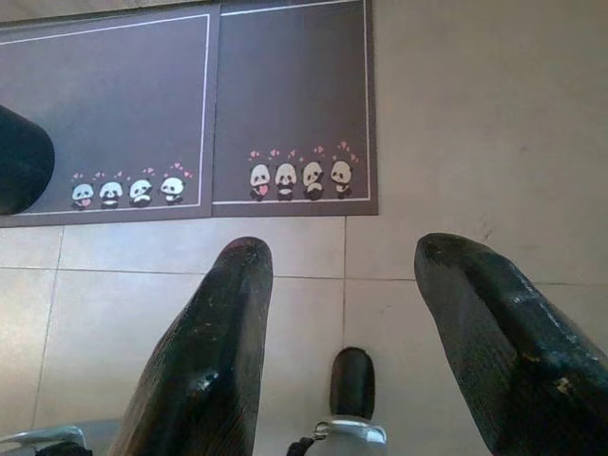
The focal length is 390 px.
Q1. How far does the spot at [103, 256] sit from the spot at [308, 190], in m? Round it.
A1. 0.42 metres

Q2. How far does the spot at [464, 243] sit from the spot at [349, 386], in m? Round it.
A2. 0.58 metres

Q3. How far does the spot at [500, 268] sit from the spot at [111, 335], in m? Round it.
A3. 0.78 metres

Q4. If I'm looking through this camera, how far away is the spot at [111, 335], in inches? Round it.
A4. 28 inches

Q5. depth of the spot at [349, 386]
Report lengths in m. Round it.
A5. 0.61 metres

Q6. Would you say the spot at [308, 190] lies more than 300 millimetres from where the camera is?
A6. Yes

